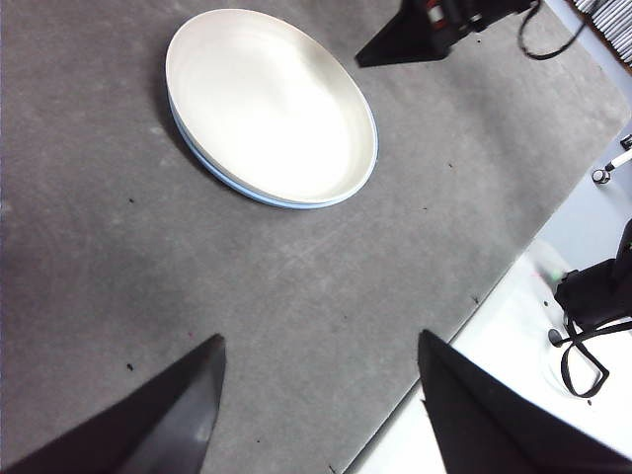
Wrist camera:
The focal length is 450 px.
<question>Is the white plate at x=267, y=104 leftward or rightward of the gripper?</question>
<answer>left</answer>
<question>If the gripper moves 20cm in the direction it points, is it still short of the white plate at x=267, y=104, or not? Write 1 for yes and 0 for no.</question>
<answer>1</answer>
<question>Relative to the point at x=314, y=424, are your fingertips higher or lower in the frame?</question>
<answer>higher</answer>
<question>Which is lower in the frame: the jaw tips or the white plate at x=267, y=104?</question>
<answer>the jaw tips</answer>
